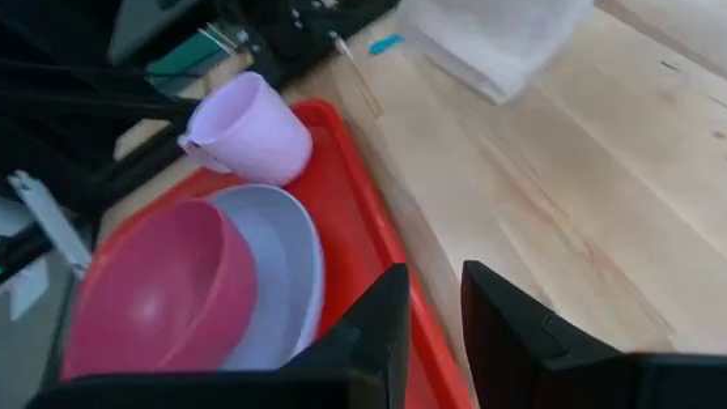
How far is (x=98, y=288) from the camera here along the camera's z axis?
0.356 metres

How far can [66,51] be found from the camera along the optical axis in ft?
7.581

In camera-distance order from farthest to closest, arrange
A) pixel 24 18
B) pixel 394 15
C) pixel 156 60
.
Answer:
pixel 24 18
pixel 156 60
pixel 394 15

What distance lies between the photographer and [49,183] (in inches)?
22.95

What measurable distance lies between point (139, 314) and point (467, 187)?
0.952ft

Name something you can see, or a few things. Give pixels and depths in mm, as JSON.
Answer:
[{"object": "napkin", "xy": [502, 24], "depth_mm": 249}]

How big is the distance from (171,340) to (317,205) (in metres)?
0.165

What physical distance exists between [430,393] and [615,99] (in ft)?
0.812

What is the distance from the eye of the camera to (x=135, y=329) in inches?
14.04

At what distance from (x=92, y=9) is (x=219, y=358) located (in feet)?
10.011

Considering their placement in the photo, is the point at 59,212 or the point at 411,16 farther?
the point at 59,212

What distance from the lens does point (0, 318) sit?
2.538m

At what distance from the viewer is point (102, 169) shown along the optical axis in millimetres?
655

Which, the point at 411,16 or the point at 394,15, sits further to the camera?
the point at 394,15

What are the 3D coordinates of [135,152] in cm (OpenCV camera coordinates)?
(-32.8, -7.5, 63.5)

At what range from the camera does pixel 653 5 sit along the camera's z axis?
0.330 m

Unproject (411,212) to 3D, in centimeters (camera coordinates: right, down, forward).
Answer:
(4.0, 0.6, 34.5)

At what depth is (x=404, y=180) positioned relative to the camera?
0.368 meters
